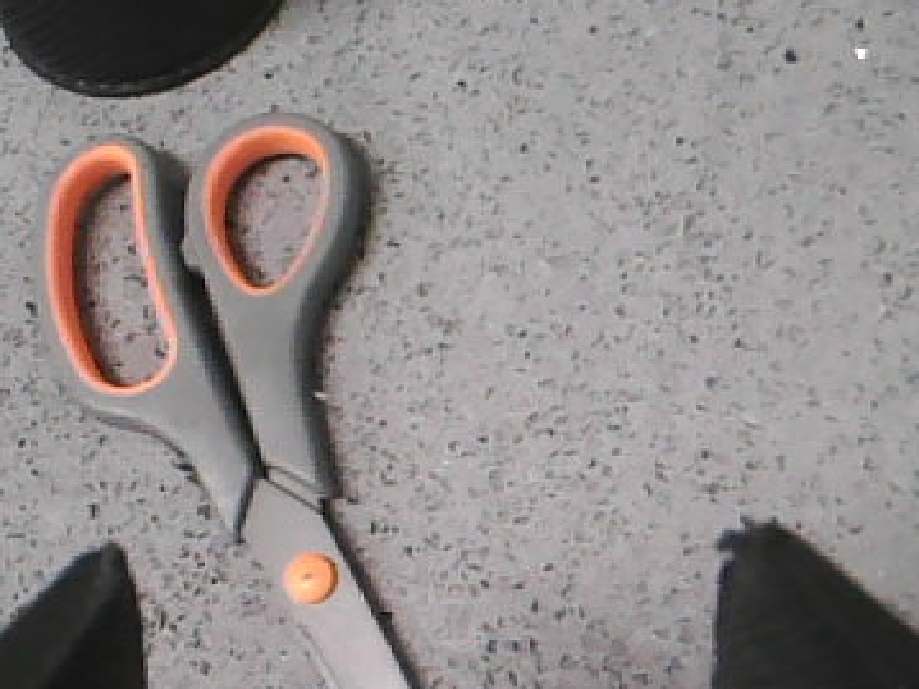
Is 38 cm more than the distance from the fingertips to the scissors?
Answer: Yes.
